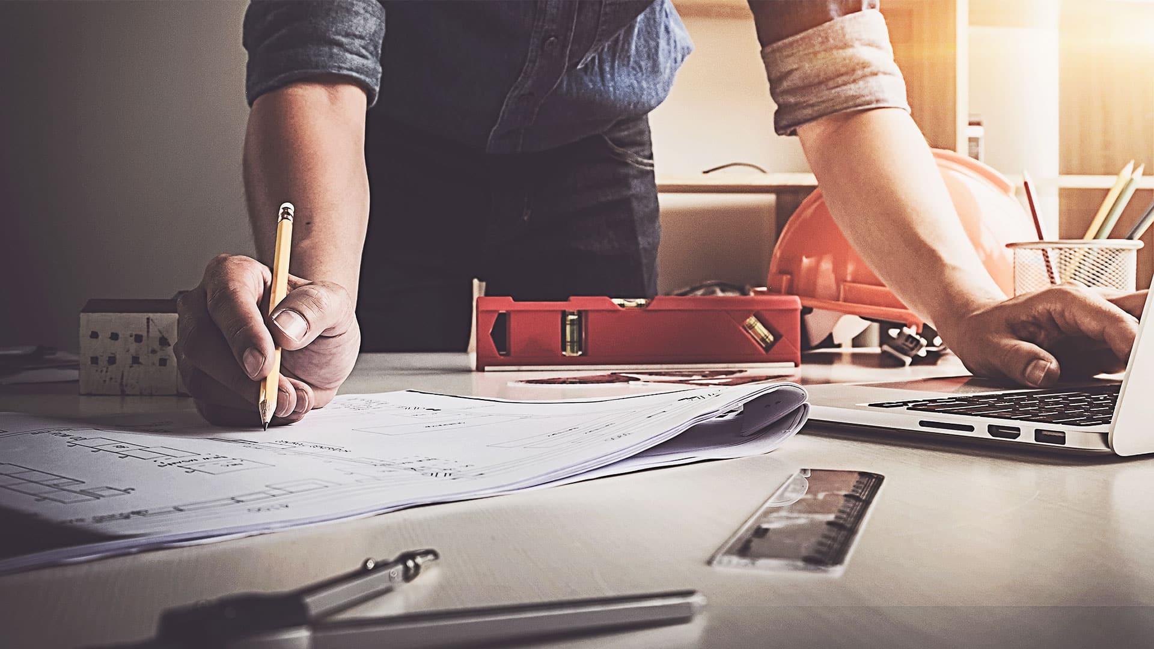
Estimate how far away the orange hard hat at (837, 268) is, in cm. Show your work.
Edge pixels: (767, 290), (1023, 206)
Physical size across the view: about 34.4 cm
Apparent size = sqrt((1023 - 767)^2 + (290 - 206)^2) = 269 px
Focal length: about 870 px
Distance from the camera = focal length * physical size / apparent size = 870 * 34.4 / 269 = 111.3 cm
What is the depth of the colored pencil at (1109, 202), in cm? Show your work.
Edge pixels: (1133, 159), (1084, 240)
Physical size across the view: about 14.1 cm
Apparent size = sqrt((1133 - 1084)^2 + (240 - 159)^2) = 95 px
Distance from the camera = focal length * physical size / apparent size = 870 * 14.1 / 95 = 129.1 cm
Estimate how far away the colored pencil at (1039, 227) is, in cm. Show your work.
Edge pixels: (1024, 172), (1055, 284)
Physical size across the view: about 15.4 cm
Apparent size = sqrt((1055 - 1024)^2 + (284 - 172)^2) = 116 px
Distance from the camera = focal length * physical size / apparent size = 870 * 15.4 / 116 = 115.5 cm
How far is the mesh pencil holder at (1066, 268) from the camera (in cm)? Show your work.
Edge pixels: (1006, 247), (1143, 242)
Physical size across the view: about 14.4 cm
Apparent size = sqrt((1143 - 1006)^2 + (247 - 242)^2) = 137 px
Distance from the camera = focal length * physical size / apparent size = 870 * 14.4 / 137 = 91.4 cm
